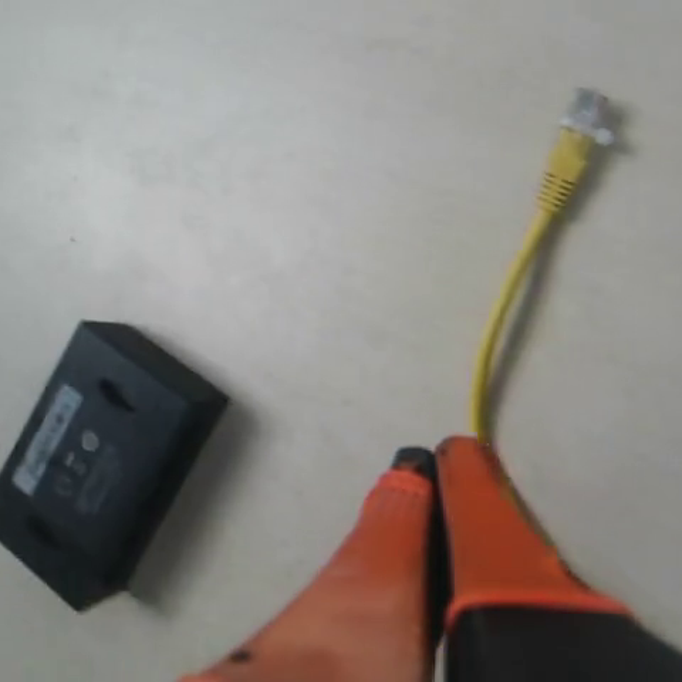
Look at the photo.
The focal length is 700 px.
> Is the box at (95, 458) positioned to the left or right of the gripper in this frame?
Left
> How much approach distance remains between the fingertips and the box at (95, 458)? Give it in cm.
Around 10.8cm
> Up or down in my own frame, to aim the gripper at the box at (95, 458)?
Down
